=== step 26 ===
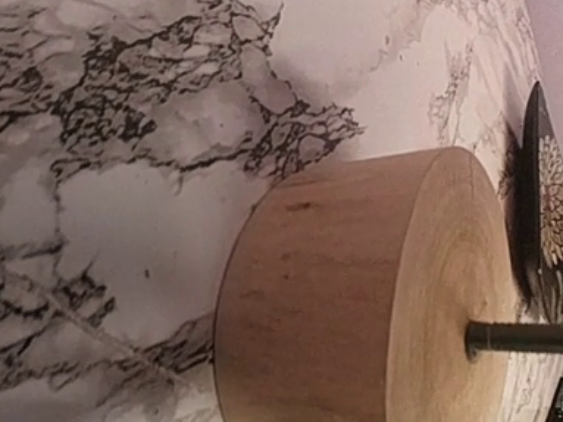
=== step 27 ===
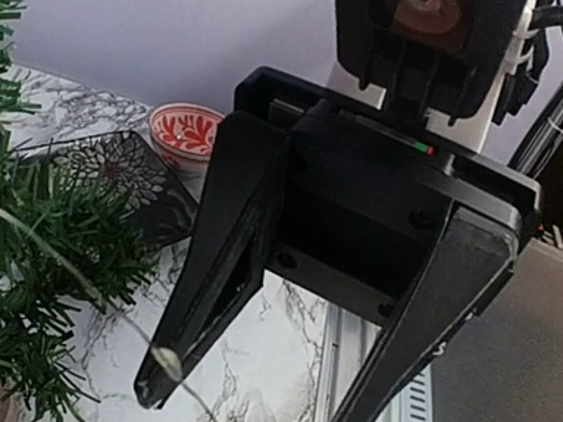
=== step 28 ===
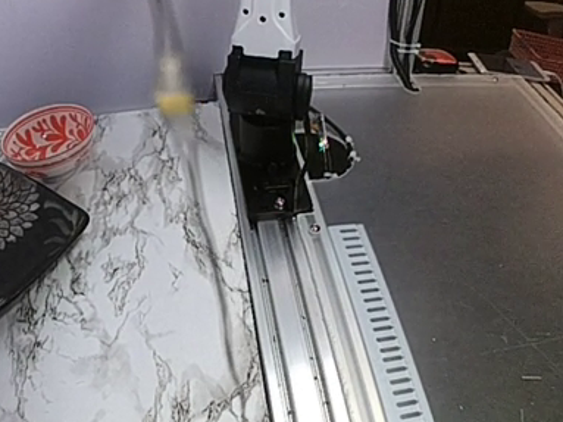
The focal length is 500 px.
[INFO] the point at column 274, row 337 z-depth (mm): 416
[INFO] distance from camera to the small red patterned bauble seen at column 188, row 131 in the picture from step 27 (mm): 633
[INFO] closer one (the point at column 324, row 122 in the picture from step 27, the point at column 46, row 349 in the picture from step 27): point at column 324, row 122 in the picture from step 27
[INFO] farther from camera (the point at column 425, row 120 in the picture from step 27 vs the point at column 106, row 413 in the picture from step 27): point at column 106, row 413 in the picture from step 27
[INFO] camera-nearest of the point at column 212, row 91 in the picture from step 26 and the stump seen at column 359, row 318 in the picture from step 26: stump seen at column 359, row 318 in the picture from step 26
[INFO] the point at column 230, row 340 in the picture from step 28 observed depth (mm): 408
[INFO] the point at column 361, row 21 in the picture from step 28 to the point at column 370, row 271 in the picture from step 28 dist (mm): 422
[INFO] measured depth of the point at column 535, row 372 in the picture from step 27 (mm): 556
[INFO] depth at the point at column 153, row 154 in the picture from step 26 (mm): 112
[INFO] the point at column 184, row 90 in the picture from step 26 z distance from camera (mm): 121
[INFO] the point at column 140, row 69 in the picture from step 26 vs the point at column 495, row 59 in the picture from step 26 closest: point at column 140, row 69 in the picture from step 26
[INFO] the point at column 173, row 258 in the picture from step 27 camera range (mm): 501
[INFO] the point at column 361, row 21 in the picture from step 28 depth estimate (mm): 713
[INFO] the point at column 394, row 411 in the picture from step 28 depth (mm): 368
